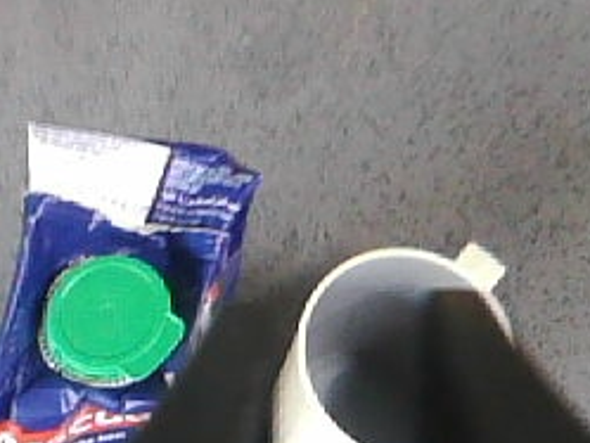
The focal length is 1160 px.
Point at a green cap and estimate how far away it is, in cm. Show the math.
Position in the image: (110, 330)
Endpoints: (43, 320), (181, 320)
Size in the image = 181 - 43 = 138 px
True size ≈ 3.5 cm
Distance = focal length * true size / size in the image = 1160 * 3.5 / 138 = 29.4 cm
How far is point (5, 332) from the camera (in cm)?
30.5
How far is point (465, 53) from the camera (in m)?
0.62
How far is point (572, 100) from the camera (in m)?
0.62
